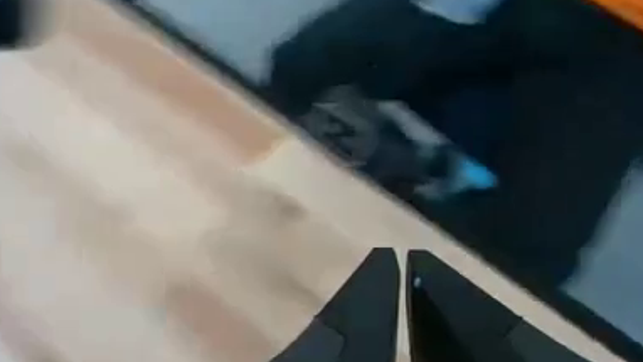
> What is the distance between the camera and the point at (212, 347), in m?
The point at (212, 347) has a depth from the camera of 0.338 metres.
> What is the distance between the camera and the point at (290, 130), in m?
The point at (290, 130) has a depth from the camera of 0.439 metres.
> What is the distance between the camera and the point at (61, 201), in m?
The point at (61, 201) has a depth from the camera of 0.380 metres.
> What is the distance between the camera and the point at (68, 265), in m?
The point at (68, 265) has a depth from the camera of 0.356 metres.
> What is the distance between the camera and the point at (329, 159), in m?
The point at (329, 159) has a depth from the camera of 0.428 metres.
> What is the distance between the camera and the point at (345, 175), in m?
The point at (345, 175) has a depth from the camera of 0.421 metres.
